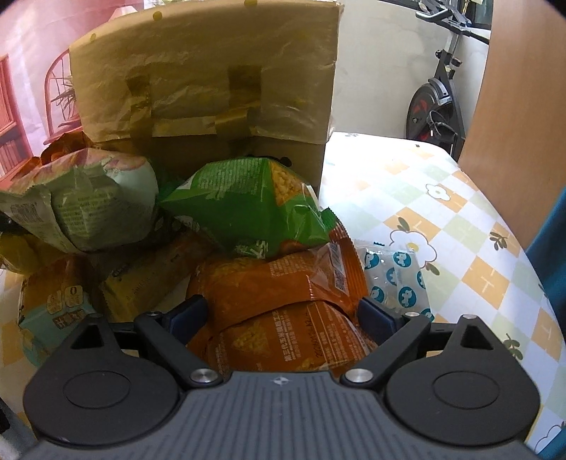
> The spot at pixel (378, 167) vs the bright green bag at (247, 208): is the first one farther from the camera? Yes or no?
yes
> For the log: distance between the yellowish bar packet at (141, 279) and the bright green bag at (247, 208)?
approximately 11.9cm
> Does the spot at pixel (272, 177) or the orange corn-snack bag at (283, 318) sit farther from the camera?
the spot at pixel (272, 177)
> The yellowish bar packet at (141, 279) — depth?
approximately 19.0cm
> Camera-to-spot at pixel (445, 248) range?
approximately 26.4cm
> how far away is the spot at pixel (272, 177) from the orange corn-snack bag at (283, 318)
approximately 8.2cm
